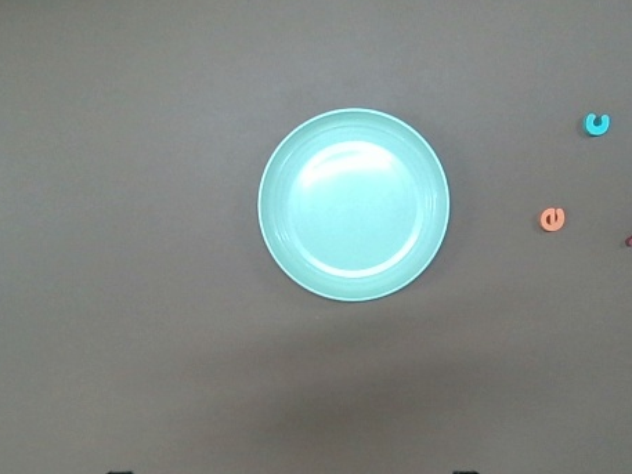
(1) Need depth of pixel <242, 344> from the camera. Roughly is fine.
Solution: Maybe 59 centimeters.
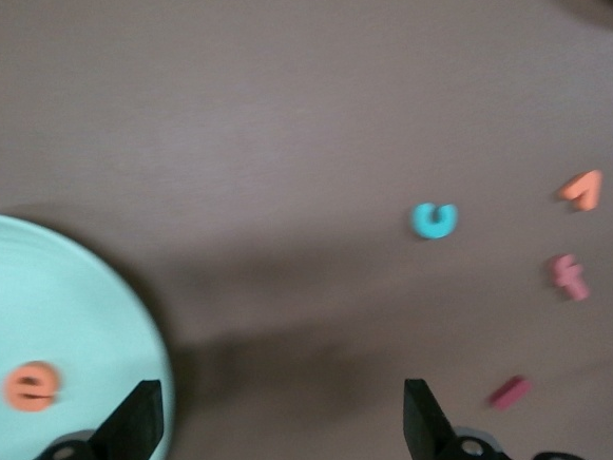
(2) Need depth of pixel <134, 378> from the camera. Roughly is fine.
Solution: Maybe 22 centimeters.
